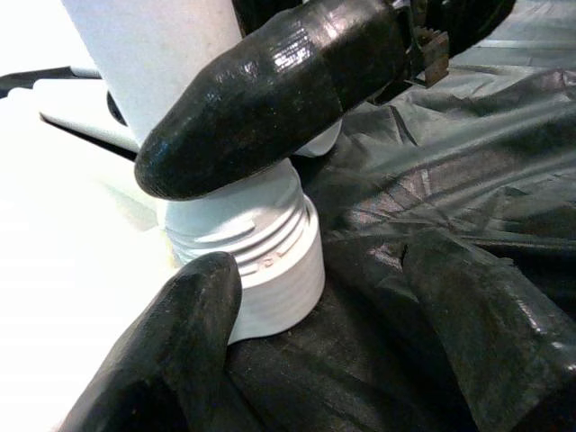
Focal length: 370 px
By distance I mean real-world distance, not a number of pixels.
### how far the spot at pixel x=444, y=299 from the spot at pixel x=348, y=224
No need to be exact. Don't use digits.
Nine centimetres.

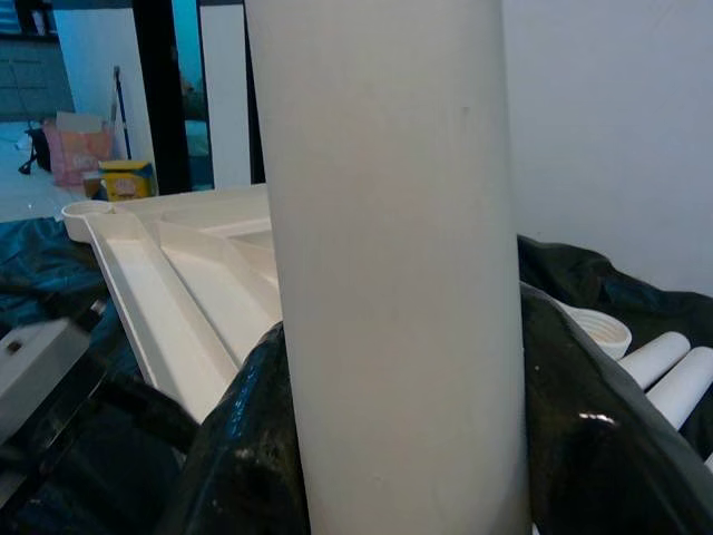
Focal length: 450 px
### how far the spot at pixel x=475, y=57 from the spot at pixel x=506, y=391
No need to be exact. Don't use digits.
Five centimetres.

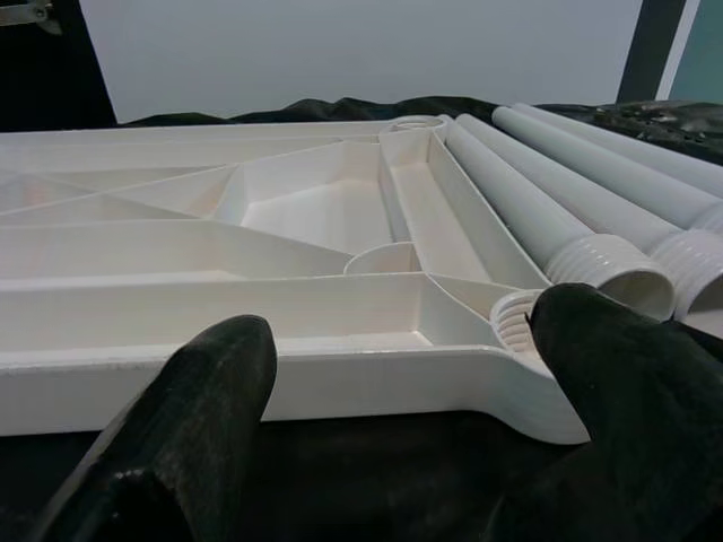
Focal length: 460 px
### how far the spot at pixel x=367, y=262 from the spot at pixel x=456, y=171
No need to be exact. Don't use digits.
Fourteen centimetres.

